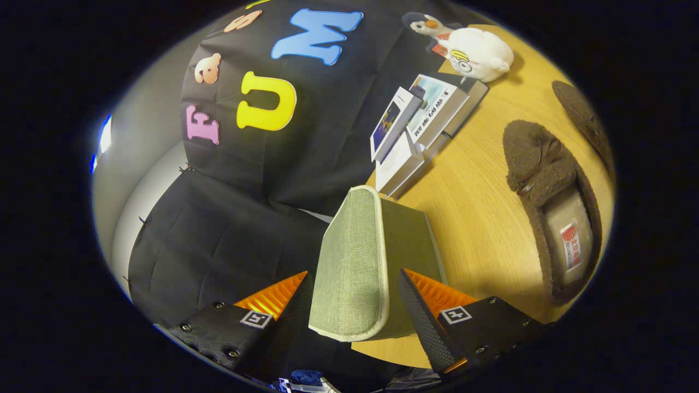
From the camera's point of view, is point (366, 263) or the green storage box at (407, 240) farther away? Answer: the green storage box at (407, 240)
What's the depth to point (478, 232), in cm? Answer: ~22.1 cm
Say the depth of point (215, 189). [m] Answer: ~0.899 m
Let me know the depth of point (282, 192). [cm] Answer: ~103.9 cm
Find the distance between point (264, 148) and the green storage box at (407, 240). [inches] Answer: ~33.6 in
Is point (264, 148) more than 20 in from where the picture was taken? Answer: yes
